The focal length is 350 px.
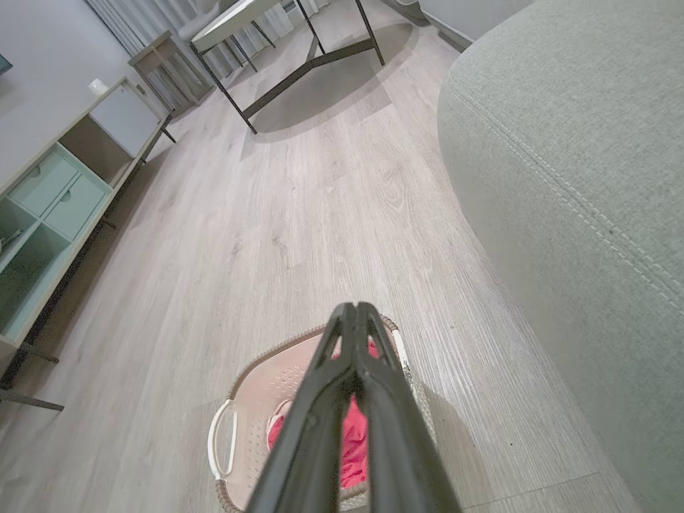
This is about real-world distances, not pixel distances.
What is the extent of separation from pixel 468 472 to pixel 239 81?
10.322ft

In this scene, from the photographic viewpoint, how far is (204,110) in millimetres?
2862

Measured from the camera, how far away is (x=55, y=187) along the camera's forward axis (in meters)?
1.595

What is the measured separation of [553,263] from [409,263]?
0.456m

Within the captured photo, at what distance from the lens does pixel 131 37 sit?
329.2cm

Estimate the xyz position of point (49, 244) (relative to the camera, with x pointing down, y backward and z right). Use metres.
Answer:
(-0.052, -1.551, -1.276)

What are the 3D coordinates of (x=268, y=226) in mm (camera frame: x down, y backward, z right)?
(-95, -1139, -233)

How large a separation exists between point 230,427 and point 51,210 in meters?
1.556

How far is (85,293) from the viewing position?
1.638m

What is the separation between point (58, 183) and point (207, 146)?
77.9cm

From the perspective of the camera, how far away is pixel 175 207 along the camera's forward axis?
173.0cm

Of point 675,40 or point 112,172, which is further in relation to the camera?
point 112,172

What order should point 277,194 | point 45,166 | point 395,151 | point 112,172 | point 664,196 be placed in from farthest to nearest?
point 112,172 > point 45,166 > point 277,194 > point 395,151 > point 664,196

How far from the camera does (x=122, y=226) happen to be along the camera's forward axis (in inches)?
78.01

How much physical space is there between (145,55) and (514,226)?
3747mm

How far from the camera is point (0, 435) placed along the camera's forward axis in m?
1.235

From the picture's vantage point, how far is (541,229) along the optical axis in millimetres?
275

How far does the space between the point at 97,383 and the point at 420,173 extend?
1144mm

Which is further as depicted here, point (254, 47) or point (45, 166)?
point (254, 47)

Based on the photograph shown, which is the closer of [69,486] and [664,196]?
[664,196]

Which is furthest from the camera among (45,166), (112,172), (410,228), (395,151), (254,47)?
(254,47)

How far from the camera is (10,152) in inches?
77.69

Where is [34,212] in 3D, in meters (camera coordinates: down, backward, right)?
(-0.182, -1.466, -1.271)
